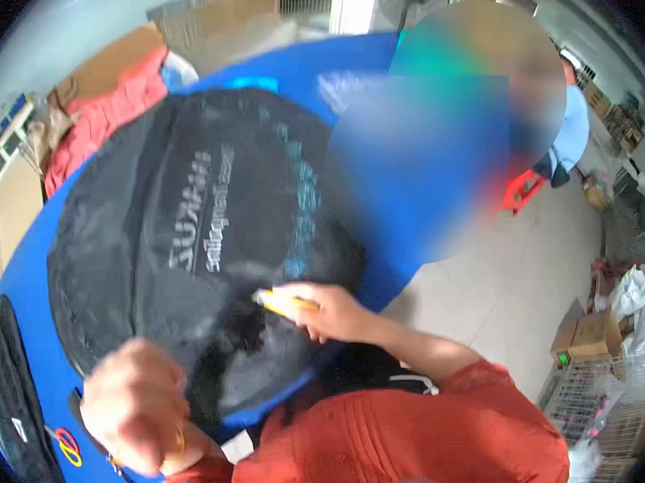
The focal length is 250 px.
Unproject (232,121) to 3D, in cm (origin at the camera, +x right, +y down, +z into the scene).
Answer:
(-23.7, -32.0, 56.6)

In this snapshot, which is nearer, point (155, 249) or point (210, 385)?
point (210, 385)

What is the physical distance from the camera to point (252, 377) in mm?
343

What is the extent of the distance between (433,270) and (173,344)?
48.65 inches

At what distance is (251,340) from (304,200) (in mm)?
285

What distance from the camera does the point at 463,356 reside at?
1.077 ft

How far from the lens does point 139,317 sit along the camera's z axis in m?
0.355

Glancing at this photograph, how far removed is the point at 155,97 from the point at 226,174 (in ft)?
3.099

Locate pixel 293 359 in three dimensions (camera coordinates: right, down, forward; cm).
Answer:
(-4.7, 19.4, 36.8)

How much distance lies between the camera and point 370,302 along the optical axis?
44.6cm

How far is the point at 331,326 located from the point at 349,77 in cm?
72.9

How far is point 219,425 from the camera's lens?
11.96 inches

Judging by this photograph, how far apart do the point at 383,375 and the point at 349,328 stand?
14.1 cm

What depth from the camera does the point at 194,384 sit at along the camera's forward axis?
12.60 inches

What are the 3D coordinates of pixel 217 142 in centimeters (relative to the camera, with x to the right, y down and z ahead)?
(-25.8, -24.8, 53.7)

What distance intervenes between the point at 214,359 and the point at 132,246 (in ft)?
1.010

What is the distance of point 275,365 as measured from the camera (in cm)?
35.8

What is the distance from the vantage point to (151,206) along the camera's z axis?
0.455 metres

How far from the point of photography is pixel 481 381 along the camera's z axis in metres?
0.257
